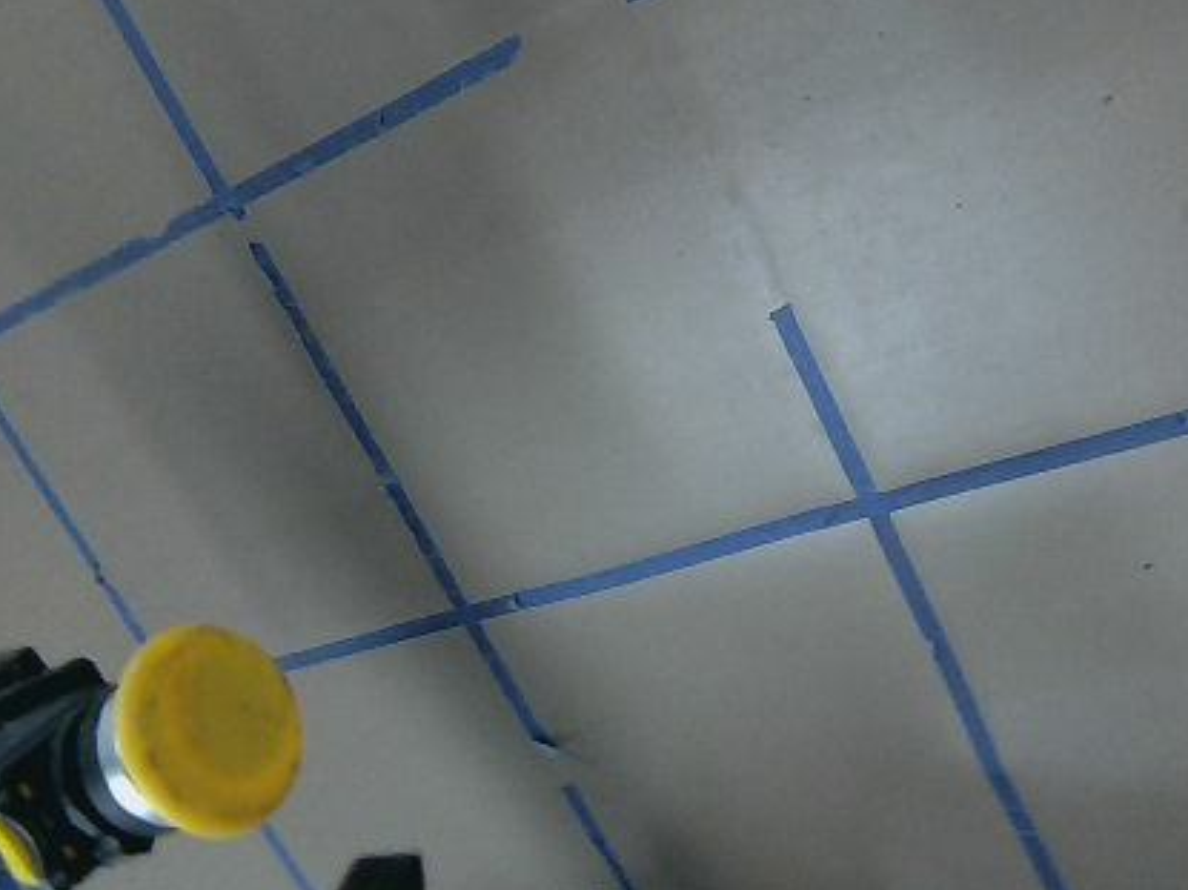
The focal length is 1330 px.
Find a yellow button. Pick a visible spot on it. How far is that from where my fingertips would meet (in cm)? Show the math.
Where the fingertips would meet: at (822, 877), depth ≈ 16.0 cm
Yellow button: at (207, 711), depth ≈ 34.6 cm
Forward = object depth − fingertip depth = 34.6 − 16.0 = 18.6 cm
Right of the fingertips ≈ -14.6 cm
Down from the fingertips ≈ 2.4 cm
Straight-line distance = √(forward² + right² + down²) = √(18.6² + (-14.6)² + 2.4²) = 23.8 cm
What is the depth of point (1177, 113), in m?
0.47
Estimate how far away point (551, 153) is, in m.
0.56
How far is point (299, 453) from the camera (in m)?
0.69
